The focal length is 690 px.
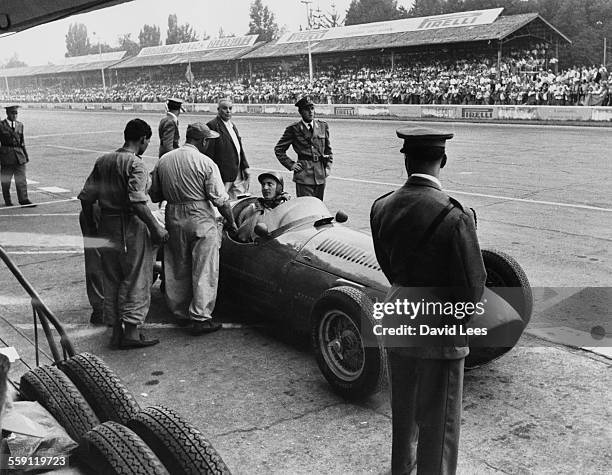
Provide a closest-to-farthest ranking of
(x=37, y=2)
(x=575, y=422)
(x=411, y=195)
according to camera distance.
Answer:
(x=411, y=195) → (x=575, y=422) → (x=37, y=2)

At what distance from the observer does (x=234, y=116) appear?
128ft

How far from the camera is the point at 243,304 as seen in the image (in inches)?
240

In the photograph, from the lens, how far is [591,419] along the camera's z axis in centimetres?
425

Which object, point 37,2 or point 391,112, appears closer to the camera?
point 37,2

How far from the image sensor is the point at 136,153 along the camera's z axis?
231 inches

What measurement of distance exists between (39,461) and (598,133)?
2159 centimetres

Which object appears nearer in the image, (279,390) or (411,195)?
(411,195)

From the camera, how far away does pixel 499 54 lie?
37.1 metres

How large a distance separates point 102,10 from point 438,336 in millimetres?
5422

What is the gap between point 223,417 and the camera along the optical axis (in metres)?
4.48

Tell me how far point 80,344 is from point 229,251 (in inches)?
59.7

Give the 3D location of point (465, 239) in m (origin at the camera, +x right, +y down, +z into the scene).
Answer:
(0.71, 0.01, 3.04)

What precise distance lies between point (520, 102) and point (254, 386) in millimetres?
27504

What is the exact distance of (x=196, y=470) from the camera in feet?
8.55

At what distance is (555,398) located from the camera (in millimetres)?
4566

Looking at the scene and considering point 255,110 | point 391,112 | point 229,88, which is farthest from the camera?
point 229,88

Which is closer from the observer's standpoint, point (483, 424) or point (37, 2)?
point (483, 424)

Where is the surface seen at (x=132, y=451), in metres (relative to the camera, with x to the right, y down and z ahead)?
(-0.64, 0.79, 2.52)

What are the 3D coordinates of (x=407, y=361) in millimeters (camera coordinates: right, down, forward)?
(487, 594, 3297)

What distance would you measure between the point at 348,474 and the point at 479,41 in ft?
126

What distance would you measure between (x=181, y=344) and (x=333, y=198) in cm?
703

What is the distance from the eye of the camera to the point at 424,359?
10.4ft
